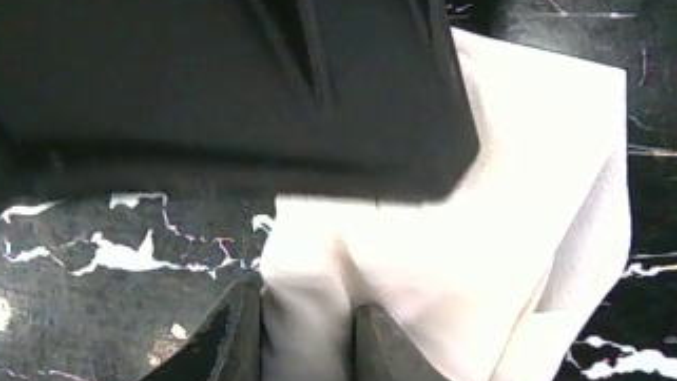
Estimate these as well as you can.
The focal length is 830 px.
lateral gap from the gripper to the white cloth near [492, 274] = 3 cm to the right.
